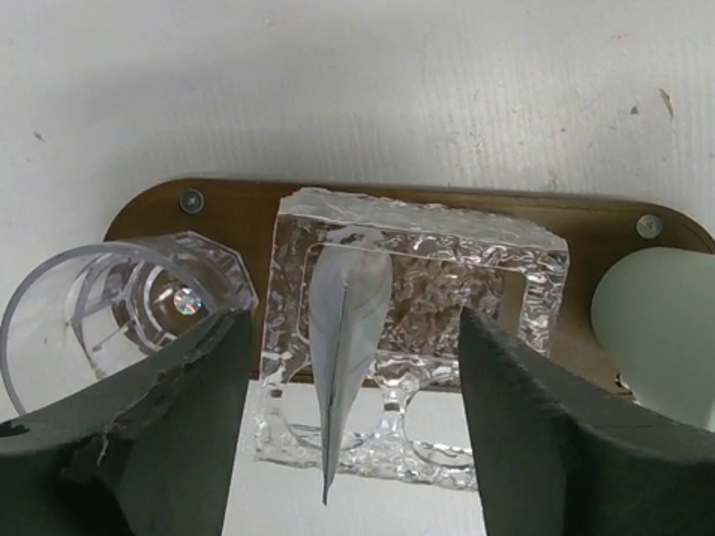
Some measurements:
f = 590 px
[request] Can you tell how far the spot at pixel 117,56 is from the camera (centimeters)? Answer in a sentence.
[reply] The distance from the camera to the spot at pixel 117,56 is 29.1 centimeters.
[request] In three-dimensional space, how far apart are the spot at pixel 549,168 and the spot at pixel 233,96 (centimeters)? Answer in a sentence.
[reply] The spot at pixel 233,96 lies at a distance from the spot at pixel 549,168 of about 16.4 centimeters.
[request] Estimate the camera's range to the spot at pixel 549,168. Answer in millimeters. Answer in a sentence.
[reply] The estimated depth of the spot at pixel 549,168 from the camera is 296 millimeters.
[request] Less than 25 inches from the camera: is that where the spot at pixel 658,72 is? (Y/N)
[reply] Y
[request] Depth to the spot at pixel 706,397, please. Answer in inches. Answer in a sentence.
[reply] Looking through the camera, the spot at pixel 706,397 is about 6.4 inches away.
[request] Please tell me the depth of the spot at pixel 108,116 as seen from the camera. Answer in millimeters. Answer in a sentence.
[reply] Seen from the camera, the spot at pixel 108,116 lies at a depth of 298 millimeters.
